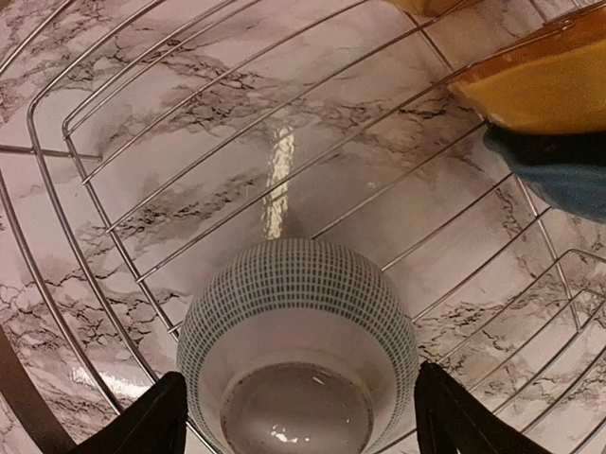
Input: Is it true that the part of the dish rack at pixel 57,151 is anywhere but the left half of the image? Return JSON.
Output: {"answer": "no"}
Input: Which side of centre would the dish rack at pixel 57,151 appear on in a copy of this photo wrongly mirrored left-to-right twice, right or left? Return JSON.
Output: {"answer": "left"}
